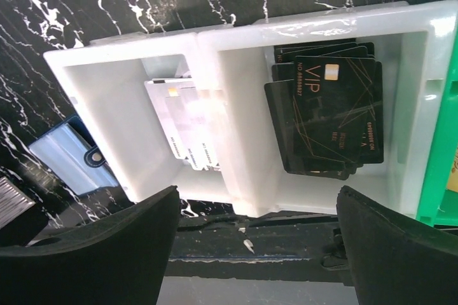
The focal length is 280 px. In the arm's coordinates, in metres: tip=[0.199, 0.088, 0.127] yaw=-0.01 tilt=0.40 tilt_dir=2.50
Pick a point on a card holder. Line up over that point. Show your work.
Card holder: at (65, 149)
Where the gripper would land: (293, 116)
Gap right in the image ≈ -0.309 m
Gap up in the image ≈ -0.108 m
Image right, in the arm's axes = (cos(yaw), sin(yaw)) = (cos(-0.01), sin(-0.01)) = (1.000, -0.010)
Image up, in the arm's axes = (-sin(yaw), cos(yaw)) = (0.010, 1.000)
Move = gap right · image right + gap up · image up = -0.309 · (1.000, -0.010) + (-0.108) · (0.010, 1.000) = (-0.310, -0.105) m
Target = tip + move = (0.199, 0.088) + (-0.310, -0.105) = (-0.111, -0.017) m
Length of the move = √((-0.310)² + (-0.105)²) = 0.327 m
Lined up before moving (within 0.02 m)? 0.327 ≥ 0.02, so no
